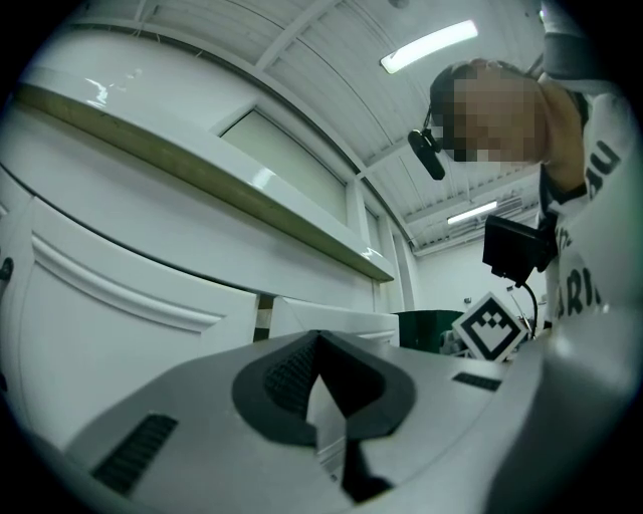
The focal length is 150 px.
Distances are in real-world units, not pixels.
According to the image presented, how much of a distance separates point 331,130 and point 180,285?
2179mm

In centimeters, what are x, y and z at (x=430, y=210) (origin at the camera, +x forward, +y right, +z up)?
(268.1, 234.0, 100.4)

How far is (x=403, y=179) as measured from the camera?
2.258m

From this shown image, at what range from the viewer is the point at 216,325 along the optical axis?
0.122m

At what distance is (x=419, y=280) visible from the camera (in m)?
3.564

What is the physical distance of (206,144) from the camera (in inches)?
4.55

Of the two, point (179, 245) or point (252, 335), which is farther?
point (252, 335)

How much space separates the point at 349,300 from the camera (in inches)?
11.46

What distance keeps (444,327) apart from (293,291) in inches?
31.65

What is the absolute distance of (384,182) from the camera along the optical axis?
2369 millimetres

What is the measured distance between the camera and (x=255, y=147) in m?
1.058

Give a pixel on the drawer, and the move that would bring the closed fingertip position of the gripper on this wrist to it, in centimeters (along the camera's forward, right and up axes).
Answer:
(331, 319), offset (4.5, 0.5, -1.3)

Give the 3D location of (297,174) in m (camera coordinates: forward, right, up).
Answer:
(1.384, -0.211, 0.836)

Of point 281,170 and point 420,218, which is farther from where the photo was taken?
point 420,218

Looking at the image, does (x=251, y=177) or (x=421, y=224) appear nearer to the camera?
(x=251, y=177)

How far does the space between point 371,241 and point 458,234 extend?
9.819 ft

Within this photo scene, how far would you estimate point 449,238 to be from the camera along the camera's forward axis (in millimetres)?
3263

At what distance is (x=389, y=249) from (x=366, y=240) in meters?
0.956
